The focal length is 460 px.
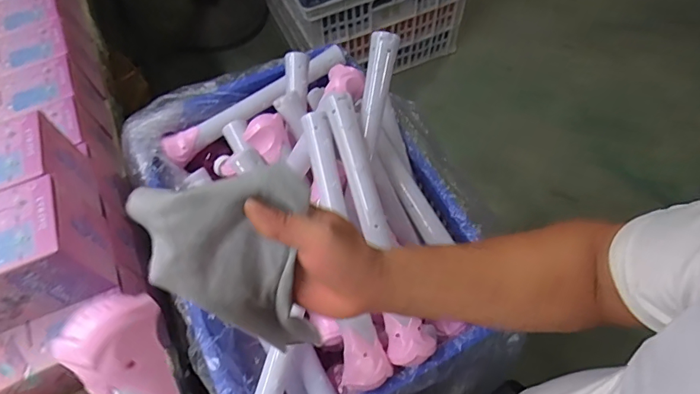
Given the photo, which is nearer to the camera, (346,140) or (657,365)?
(657,365)

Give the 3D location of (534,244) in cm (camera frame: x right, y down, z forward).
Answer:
(14.5, 3.8, 35.9)

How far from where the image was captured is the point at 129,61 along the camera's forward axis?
5.529 ft

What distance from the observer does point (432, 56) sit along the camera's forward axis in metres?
1.82

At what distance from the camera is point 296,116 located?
577 mm

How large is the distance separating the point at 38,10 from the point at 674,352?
1.00 metres

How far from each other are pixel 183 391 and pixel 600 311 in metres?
0.50

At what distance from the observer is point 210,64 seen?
193.2 centimetres

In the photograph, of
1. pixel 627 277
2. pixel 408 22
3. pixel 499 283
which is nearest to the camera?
pixel 627 277

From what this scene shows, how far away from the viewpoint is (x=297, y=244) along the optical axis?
11.53 inches

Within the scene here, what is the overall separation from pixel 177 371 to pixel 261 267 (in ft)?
1.22

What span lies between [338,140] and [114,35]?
1.46 m

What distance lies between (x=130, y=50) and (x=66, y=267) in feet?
4.80

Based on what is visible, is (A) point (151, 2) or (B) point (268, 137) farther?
(A) point (151, 2)

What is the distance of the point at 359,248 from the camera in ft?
1.00

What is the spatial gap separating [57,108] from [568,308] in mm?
726

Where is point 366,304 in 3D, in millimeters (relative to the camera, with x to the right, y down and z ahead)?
(11, 76, 321)

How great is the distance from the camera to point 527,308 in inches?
13.93

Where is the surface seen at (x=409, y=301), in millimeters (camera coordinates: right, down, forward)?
(43, 76, 333)

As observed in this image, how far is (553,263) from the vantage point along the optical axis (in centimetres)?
34.4

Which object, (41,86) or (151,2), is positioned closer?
(41,86)

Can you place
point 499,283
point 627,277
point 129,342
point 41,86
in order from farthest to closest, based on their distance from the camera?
point 41,86 > point 499,283 > point 627,277 > point 129,342

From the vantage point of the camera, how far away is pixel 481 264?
345mm
